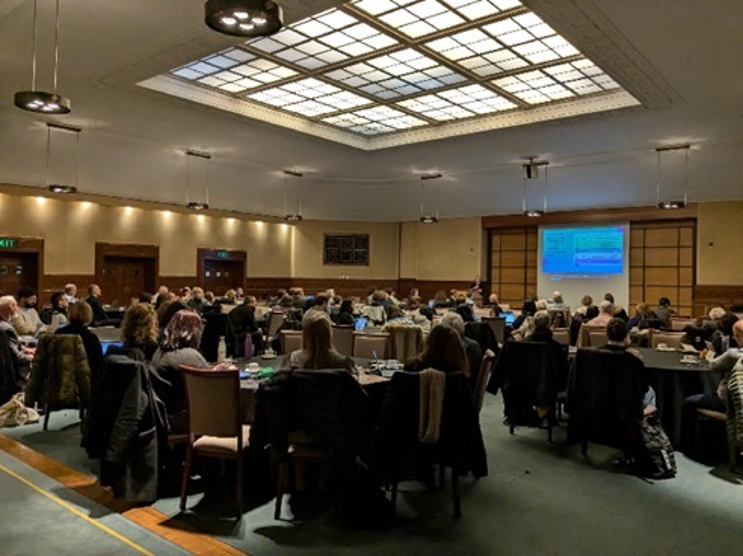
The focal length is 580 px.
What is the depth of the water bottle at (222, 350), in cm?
788.7
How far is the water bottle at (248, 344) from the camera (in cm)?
534.4
